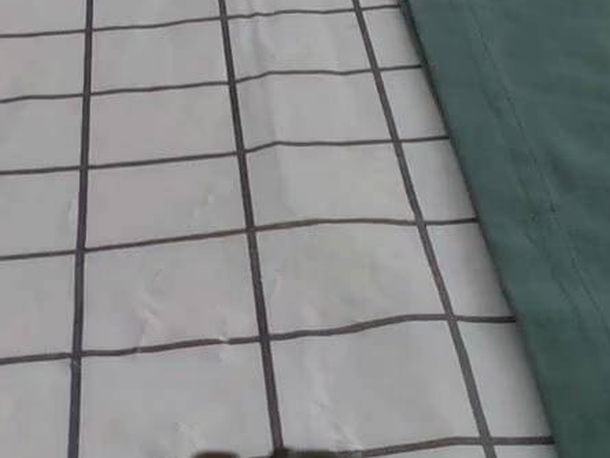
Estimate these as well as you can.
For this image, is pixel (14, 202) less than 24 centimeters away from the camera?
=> No.
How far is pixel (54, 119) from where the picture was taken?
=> 38.7 centimeters.
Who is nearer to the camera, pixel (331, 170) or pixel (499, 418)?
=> Pixel (499, 418).
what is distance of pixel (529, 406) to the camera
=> 29.6 centimeters.
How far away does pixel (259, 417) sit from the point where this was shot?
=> 29.2 centimeters.
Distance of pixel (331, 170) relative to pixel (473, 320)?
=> 7.1 centimeters.
